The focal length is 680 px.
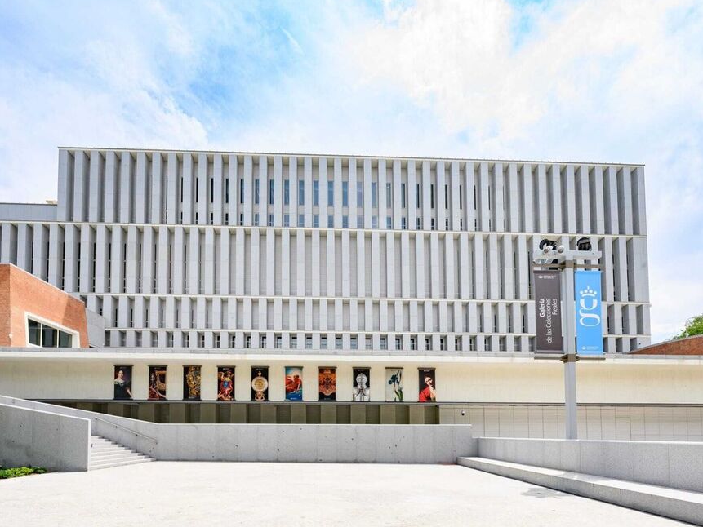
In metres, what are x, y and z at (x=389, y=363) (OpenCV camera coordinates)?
(1.73, 4.49, 30.65)

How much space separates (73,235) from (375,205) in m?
23.5

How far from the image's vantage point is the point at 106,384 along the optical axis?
3079 cm

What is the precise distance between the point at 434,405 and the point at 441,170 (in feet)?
91.0

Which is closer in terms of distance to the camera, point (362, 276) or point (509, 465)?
point (509, 465)

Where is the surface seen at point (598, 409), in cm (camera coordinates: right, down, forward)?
(1118, 664, 3068)

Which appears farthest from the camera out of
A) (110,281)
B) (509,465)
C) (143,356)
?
(110,281)

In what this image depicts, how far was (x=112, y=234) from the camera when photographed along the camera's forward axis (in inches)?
2083

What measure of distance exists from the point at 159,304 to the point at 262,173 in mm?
12938

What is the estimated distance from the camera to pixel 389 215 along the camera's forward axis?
54947mm

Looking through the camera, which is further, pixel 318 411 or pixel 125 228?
pixel 125 228

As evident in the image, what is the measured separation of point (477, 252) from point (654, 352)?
17.3m

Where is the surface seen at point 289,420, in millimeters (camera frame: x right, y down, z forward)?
(-2926, 7423, 32319)

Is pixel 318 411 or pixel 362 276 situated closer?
pixel 318 411

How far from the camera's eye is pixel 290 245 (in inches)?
2133

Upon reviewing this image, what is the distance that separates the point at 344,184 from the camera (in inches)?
2183

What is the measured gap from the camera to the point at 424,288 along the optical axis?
53714 mm

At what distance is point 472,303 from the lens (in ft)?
175

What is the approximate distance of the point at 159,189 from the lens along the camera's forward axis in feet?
175

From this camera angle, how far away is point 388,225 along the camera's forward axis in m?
54.8

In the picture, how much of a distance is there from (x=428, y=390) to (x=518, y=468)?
1393cm

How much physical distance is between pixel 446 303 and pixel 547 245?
35.7m

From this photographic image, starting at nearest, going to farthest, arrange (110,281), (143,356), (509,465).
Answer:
(509,465) < (143,356) < (110,281)
